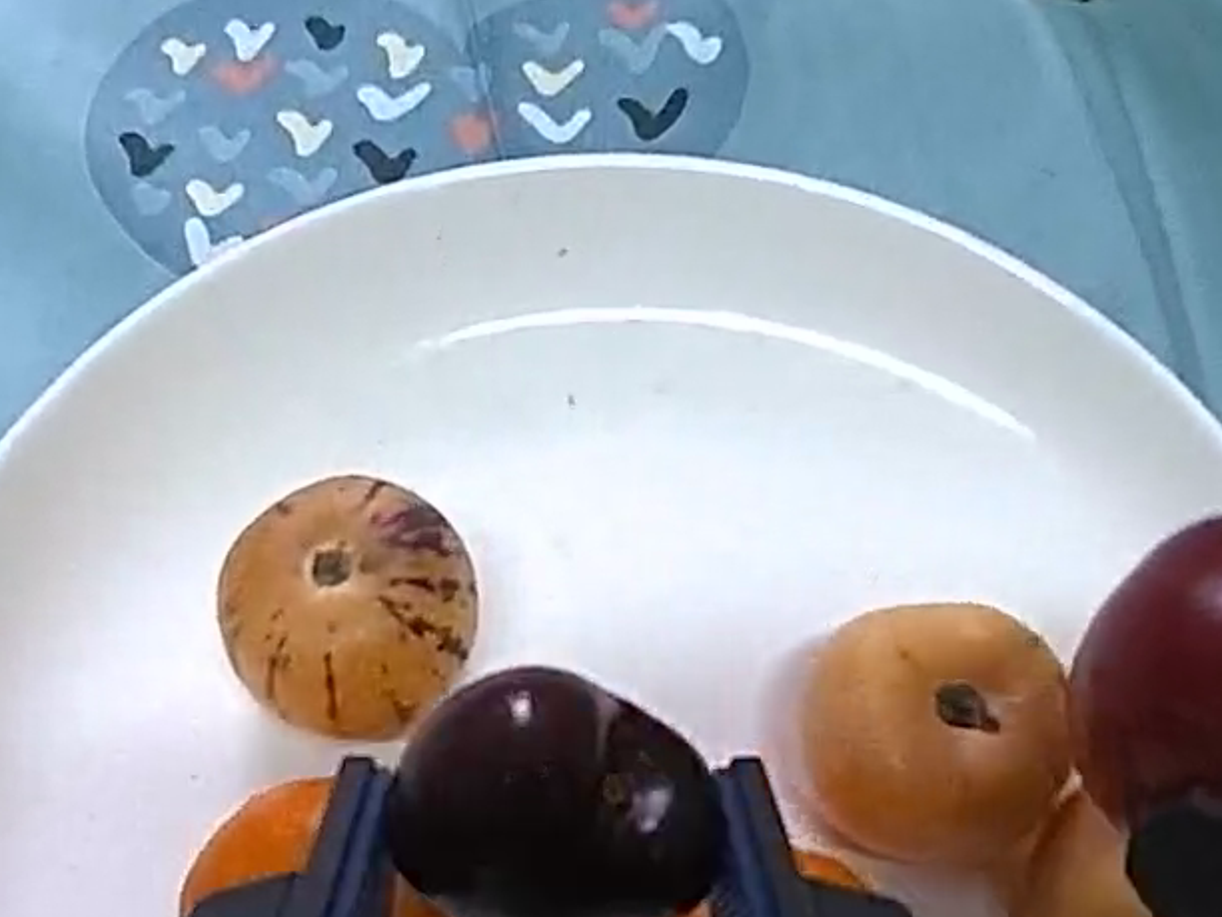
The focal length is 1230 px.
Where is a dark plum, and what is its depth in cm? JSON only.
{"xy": [556, 810], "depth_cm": 10.5}
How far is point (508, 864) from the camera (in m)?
0.105
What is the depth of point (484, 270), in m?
0.235
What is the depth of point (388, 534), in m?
0.187
